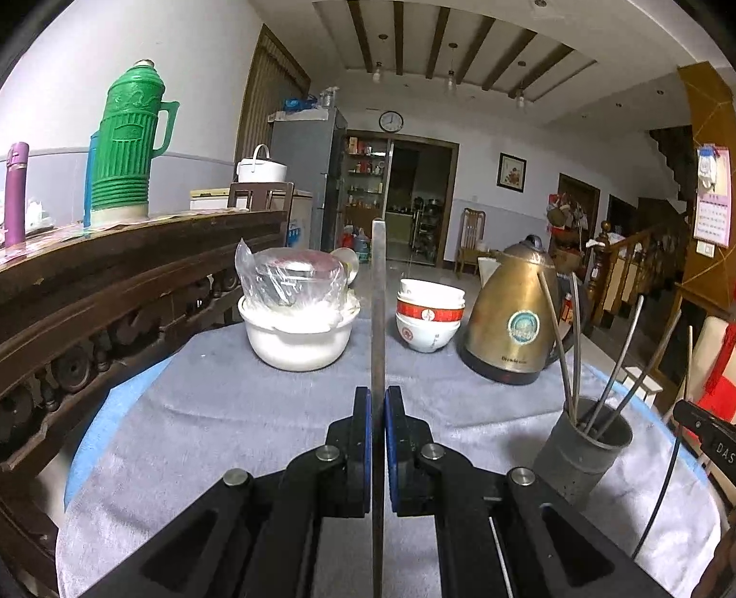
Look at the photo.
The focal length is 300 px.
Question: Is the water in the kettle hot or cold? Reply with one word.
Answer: Unknown

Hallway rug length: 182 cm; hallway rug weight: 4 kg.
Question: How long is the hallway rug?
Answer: 182 cm

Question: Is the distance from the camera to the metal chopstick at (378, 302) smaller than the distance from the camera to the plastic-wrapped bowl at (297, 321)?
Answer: yes

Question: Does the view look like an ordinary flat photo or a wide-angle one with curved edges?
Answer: Wide-angle with curved edges

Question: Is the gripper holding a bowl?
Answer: No, the gripper is holding a thin, straight stick.

